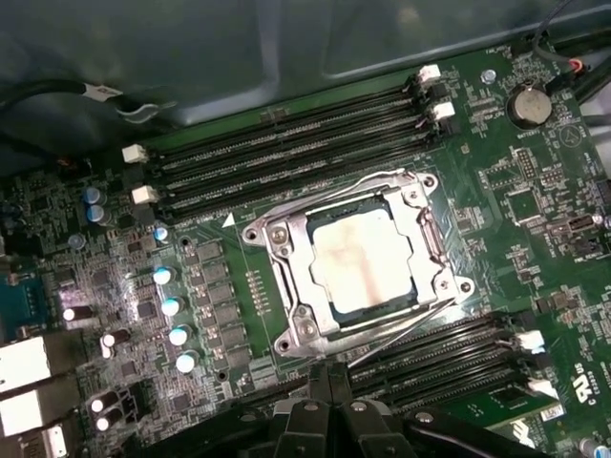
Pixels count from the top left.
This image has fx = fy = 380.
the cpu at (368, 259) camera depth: 18cm
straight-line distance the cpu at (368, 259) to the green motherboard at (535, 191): 10cm
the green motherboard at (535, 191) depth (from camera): 20cm
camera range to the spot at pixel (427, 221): 19cm
